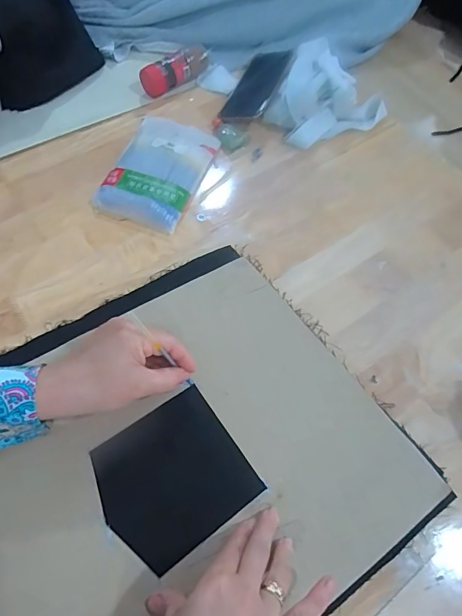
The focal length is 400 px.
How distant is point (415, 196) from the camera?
0.549 m

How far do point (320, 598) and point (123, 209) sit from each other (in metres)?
0.437

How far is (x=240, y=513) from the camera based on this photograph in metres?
0.344

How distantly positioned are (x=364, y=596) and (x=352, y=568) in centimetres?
2.8

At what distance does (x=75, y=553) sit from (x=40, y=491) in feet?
0.192

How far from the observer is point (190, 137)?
54.8 centimetres

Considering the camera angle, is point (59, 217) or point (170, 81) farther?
point (170, 81)

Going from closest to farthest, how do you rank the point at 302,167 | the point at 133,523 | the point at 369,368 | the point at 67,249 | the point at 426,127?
the point at 133,523 < the point at 369,368 < the point at 67,249 < the point at 302,167 < the point at 426,127

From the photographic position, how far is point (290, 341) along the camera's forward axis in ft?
1.376

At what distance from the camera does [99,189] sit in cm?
50.5

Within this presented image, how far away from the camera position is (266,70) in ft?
1.943

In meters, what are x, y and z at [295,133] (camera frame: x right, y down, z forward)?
(0.091, -0.246, 0.567)

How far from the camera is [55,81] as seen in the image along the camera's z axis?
591 millimetres

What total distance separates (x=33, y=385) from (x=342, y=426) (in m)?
0.268

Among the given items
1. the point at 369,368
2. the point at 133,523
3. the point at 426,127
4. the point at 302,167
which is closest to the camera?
the point at 133,523

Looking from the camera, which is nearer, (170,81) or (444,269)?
(444,269)

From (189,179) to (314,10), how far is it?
39.7 centimetres

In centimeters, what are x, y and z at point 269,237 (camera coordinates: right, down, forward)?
(4.8, -8.7, 49.7)

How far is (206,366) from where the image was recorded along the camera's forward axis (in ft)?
1.326

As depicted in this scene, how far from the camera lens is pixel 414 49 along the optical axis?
0.710 m

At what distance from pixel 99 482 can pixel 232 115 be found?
1.629ft

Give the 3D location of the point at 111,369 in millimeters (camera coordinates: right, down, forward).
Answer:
(-93, 48, 315)

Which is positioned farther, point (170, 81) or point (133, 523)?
point (170, 81)
